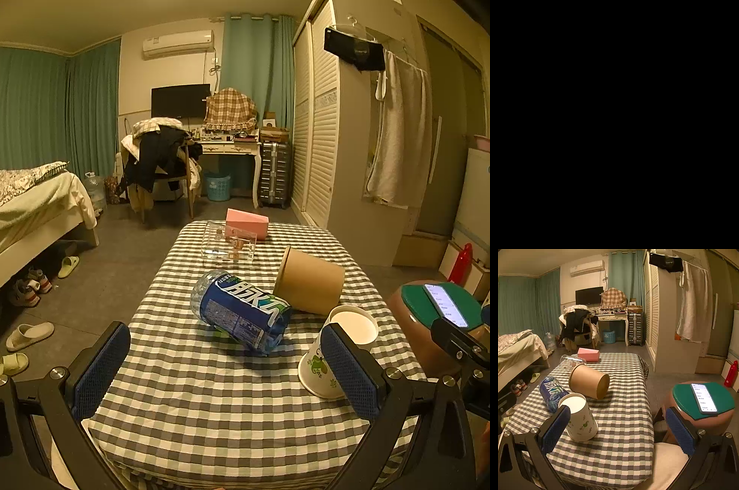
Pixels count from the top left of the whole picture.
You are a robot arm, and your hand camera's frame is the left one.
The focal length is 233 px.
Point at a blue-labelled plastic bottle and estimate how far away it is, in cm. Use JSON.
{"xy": [241, 312], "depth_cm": 23.6}
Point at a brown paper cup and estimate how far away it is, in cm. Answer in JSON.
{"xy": [308, 280], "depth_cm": 27.7}
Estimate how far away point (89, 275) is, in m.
1.263
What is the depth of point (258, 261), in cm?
44.2
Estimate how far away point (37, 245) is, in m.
0.980
